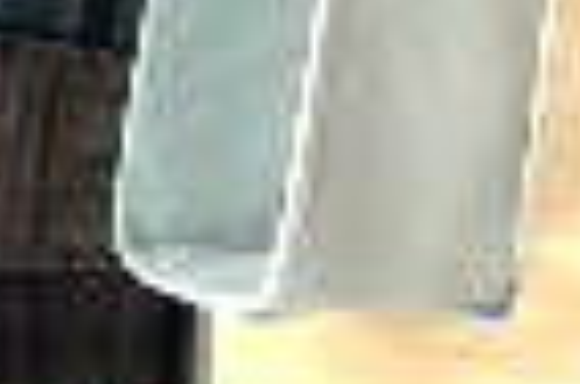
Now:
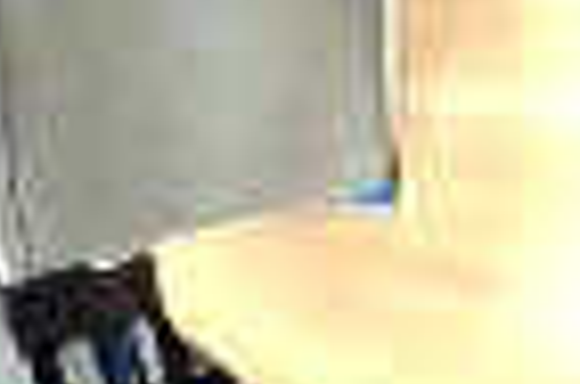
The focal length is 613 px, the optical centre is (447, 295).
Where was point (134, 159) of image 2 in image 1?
[371, 243]
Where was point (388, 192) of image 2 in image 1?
[500, 307]
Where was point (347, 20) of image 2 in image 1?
[503, 182]
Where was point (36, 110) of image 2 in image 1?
[328, 191]
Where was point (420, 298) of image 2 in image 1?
out of view
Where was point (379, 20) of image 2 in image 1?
[520, 186]
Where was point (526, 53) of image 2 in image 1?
out of view
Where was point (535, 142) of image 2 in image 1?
out of view
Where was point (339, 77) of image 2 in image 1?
[492, 219]
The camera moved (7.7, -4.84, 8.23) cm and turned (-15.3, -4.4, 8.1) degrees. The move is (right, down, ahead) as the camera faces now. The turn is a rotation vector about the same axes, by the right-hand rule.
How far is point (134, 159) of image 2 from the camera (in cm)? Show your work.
Same point in image 1: (371, 243)
Lens distortion: too large to triangulate
Depth by eye: about 17.9 cm
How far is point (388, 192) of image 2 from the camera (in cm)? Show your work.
Same point in image 1: (500, 307)
Lens distortion: small
Corrected for the turn = (500, 307) rotated by (15.3, 4.4, -8.1) degrees = (540, 128)
Parallax in x = 540 - 388 = 152 px
Pixels from centre = 540 - 447 = 93 px
Depth = (focal length * move right - pixels from centre * move ahead) / parallax = (613 * 7.7 - 93 * 8.23) / 152 = (4720.1 - 765.39) / 152 = 3954.71 / 152 = 26.0 cm
